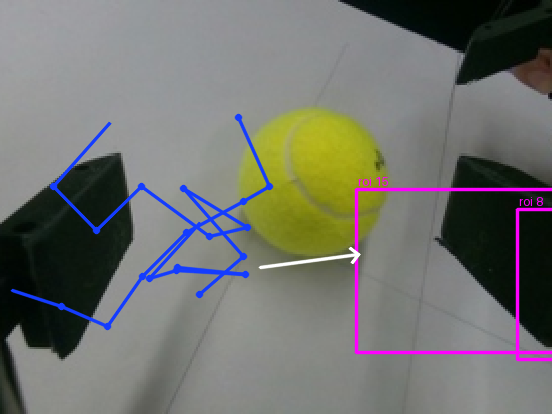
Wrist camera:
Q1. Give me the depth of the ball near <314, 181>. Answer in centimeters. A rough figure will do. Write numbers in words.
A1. Fourteen centimetres.

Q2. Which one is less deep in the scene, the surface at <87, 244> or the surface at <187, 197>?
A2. The surface at <87, 244>.

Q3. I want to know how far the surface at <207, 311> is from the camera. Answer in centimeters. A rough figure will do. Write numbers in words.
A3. Sixteen centimetres.

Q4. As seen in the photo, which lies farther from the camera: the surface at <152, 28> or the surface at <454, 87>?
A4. The surface at <454, 87>.

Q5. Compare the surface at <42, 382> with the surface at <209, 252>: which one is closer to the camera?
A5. The surface at <42, 382>.

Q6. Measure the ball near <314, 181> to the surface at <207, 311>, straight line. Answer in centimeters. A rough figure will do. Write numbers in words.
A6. Seven centimetres.

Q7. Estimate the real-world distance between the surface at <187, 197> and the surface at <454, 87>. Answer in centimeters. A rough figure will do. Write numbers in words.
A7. Twenty-five centimetres.

